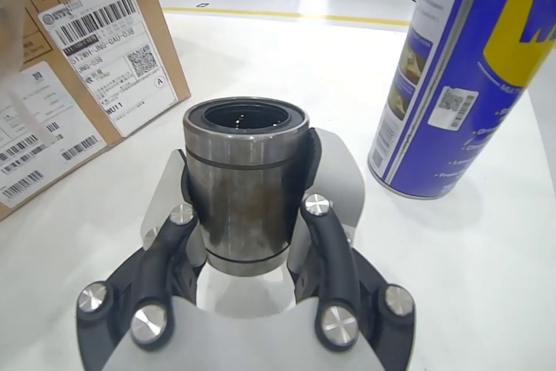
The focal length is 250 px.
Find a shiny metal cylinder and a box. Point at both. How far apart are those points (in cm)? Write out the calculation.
Shiny metal cylinder: pixel (246, 146), depth: about 8.7 cm
Box: pixel (51, 63), depth: about 19.5 cm
Offset across the image: about 17.2 cm
Depth offset = 19.5 - 8.7 = 10.8 cm
Distance = sqrt(offset across the image^2 + depth offset^2) = sqrt(17.2^2 + 10.8^2) = 20.3 cm
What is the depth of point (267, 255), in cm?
11.0
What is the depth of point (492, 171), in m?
0.185
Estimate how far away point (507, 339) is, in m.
0.118
